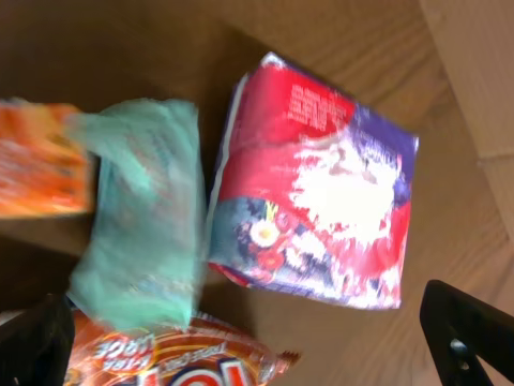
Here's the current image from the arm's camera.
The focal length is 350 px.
the red-and-purple packet at 308,216 sideways distance from gripper: 1.5 in to the right
the green packet at 137,271 left-right offset from the gripper axis: 1.9 in to the left
the red-and-purple packet at 308,216 forward separation from the gripper tips along the gripper's axis: 3.7 in
remaining stroke from the jaw tips to the green packet at 137,271: 2.4 in
